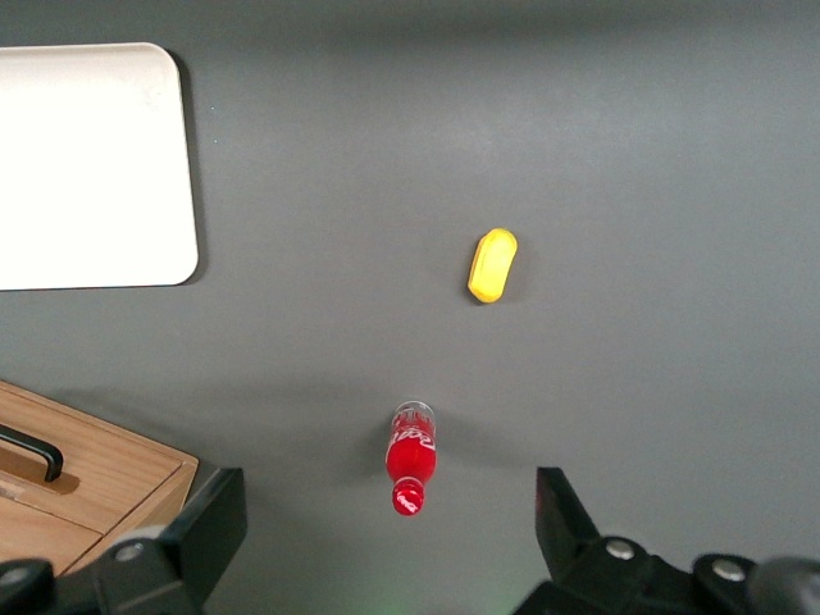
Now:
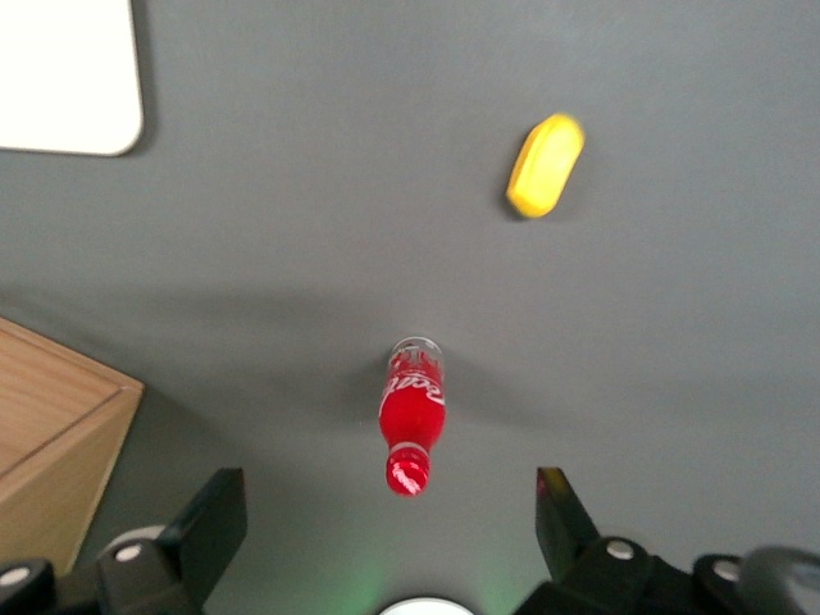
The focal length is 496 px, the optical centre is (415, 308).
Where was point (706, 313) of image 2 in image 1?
[636, 361]
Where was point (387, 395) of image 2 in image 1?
[390, 446]
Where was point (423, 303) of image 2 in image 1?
[414, 373]
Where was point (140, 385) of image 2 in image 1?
[195, 459]
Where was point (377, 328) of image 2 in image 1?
[380, 397]
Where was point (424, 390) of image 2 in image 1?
[418, 439]
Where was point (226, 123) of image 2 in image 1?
[257, 255]
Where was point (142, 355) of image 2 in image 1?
[197, 435]
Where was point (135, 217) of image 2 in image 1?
[191, 328]
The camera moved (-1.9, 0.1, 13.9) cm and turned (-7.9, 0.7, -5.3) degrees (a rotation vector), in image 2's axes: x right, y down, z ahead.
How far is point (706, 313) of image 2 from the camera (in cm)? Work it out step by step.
Same point in image 1: (636, 361)
Lens distortion: small
Without the rotation = (636, 361) rotated by (7.9, -0.7, 5.3) degrees = (624, 312)
Parallax in x = 624 − 706 = -82 px
Pixels from centre = 624 − 415 = 209 px
Depth = (focal length × move right − pixels from centre × move ahead) ÷ parallax = (496 × (-1.9) − 209 × 13.9) ÷ (-82) = (-942.4 − 2905.1) ÷ (-82) = -3847.5 ÷ (-82) = 46.9 cm
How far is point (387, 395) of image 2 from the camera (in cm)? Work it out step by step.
Same point in image 1: (390, 446)
Lens distortion: small
Without the rotation = (390, 446) rotated by (7.9, -0.7, 5.3) degrees = (375, 372)
Parallax in y = 372 − 395 = -23 px
Pixels from centre = 372 − 308 = 64 px
Depth = (focal length × move down − pixels from centre × move ahead) ÷ parallax = (496 × 0.1 − 64 × 13.9) ÷ (-23) = (49.6 − 889.6) ÷ (-23) = -840 ÷ (-23) = 36.5 cm
